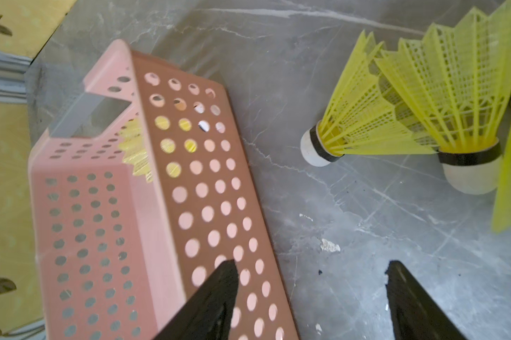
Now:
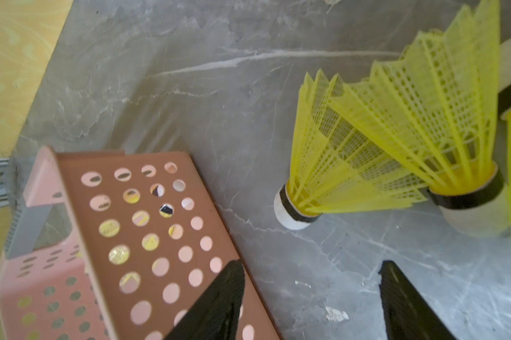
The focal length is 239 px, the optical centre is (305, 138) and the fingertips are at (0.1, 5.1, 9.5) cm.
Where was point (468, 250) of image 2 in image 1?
[455, 210]
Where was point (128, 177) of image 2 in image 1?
[178, 88]
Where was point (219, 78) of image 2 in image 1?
[269, 25]
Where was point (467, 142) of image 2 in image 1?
[483, 109]
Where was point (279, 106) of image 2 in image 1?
[320, 61]
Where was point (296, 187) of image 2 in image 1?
[328, 125]
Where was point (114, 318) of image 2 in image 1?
[164, 193]
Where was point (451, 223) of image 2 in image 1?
[449, 179]
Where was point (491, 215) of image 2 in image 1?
[484, 175]
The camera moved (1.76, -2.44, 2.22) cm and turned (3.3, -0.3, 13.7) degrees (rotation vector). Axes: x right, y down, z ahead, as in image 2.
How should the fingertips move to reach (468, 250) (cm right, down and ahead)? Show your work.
In image 1: (455, 210)
Lens distortion: small
With the camera's turn undone = (455, 210) rotated by (-3.3, 0.3, -13.7) degrees = (474, 187)
Disparity in y = 187 − 250 = -63 px
Pixels from centre = 187 − 138 = 49 px
Depth = (focal length × move down − pixels from centre × move ahead) ÷ disparity = (239 × (-2.44) − 49 × 2.22) ÷ (-63) = (-583.16 − 108.78) ÷ (-63) = -691.94 ÷ (-63) = 11.0 cm
Right of the camera ≈ 7.5 cm
Down from the camera ≈ 4.8 cm
From the fingertips = (right, down, depth) − fingertips = (7.5, 4.8, 11.0) − (0.1, 5.1, 9.5) = (7.4, -0.3, 1.5) cm
Between the fingers? no
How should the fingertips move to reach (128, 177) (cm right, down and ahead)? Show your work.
In image 1: (178, 88)
Lens distortion: small
With the camera's turn undone = (178, 88) rotated by (-3.3, 0.3, -13.7) degrees = (174, 133)
Disparity in x = 174 − 128 = 46 px
Pixels from centre = 174 − 305 = -131 px
Depth = (focal length × move right − pixels from centre × move ahead) ÷ disparity = (239 × 1.76 − (-131) × 2.22) ÷ 46 = (420.64 − (-290.82)) ÷ 46 = 711.46 ÷ 46 = 15.5 cm
Right of the camera ≈ -11.6 cm
Down from the camera ≈ 2.4 cm
From the fingertips = (right, down, depth) − fingertips = (-11.6, 2.4, 15.5) − (0.1, 5.1, 9.5) = (-11.7, -2.7, 6.0) cm
Between the fingers? no
